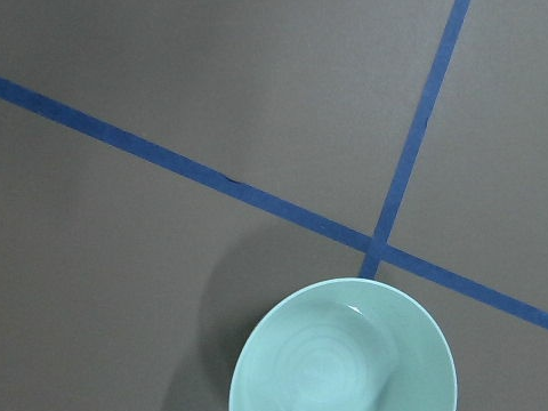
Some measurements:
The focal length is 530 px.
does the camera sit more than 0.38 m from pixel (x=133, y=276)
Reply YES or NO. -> NO
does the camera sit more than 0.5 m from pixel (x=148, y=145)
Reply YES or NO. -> NO
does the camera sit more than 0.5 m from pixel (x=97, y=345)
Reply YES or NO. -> NO
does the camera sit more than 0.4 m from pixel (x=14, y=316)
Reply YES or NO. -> NO
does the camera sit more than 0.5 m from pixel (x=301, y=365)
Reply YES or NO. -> NO
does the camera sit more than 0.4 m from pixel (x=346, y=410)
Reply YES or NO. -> NO
